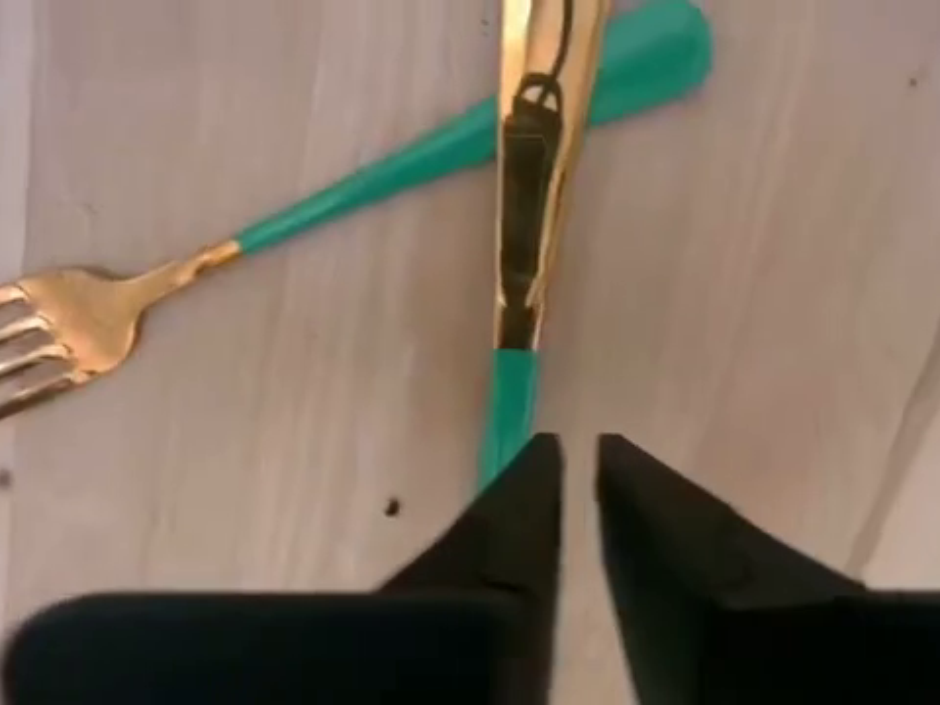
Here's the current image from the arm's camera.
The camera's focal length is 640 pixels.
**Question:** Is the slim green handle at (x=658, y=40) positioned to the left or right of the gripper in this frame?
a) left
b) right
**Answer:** b) right

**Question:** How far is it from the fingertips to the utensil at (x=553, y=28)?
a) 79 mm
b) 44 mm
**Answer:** a) 79 mm

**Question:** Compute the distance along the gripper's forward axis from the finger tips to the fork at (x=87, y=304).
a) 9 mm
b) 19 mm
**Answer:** b) 19 mm

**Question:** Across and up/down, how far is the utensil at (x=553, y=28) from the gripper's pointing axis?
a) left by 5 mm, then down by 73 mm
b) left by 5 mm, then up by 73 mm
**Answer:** b) left by 5 mm, then up by 73 mm

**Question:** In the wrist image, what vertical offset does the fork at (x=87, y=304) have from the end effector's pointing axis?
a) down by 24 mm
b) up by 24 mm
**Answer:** b) up by 24 mm

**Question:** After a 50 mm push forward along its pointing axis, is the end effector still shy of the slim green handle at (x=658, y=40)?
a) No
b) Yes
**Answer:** a) No

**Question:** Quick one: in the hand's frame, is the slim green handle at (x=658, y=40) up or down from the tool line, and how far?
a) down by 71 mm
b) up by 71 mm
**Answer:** b) up by 71 mm

